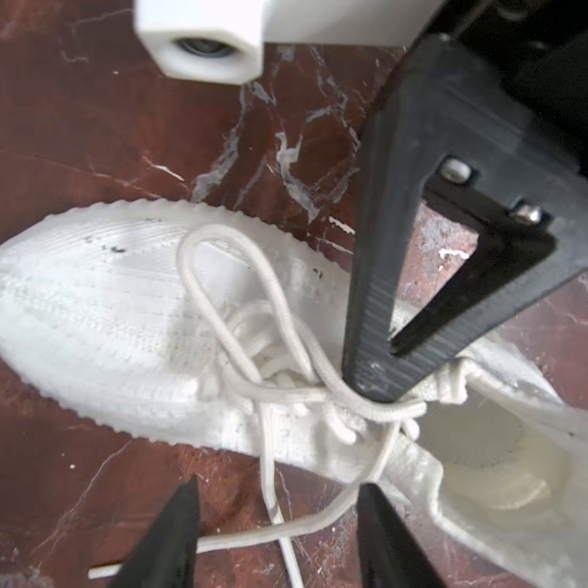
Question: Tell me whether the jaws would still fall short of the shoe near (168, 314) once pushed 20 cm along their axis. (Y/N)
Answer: N.

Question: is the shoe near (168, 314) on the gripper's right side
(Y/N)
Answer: N.

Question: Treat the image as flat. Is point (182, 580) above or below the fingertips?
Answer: Below.

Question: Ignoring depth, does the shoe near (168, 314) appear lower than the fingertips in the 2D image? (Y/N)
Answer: N.

